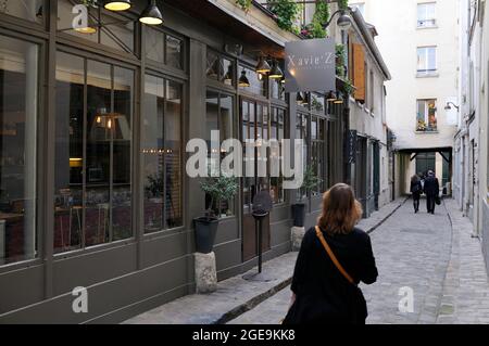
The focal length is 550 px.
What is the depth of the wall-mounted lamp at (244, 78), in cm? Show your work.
Opposite edges: (242, 70), (248, 87)
Actual span ≈ 32.1 cm
Apparent span = √((248 − 242)² + (87 − 70)²) = 18 px
Distance from the camera = focal length × actual span ÷ apparent span = 550 × 32.1 ÷ 18 = 980.8 cm
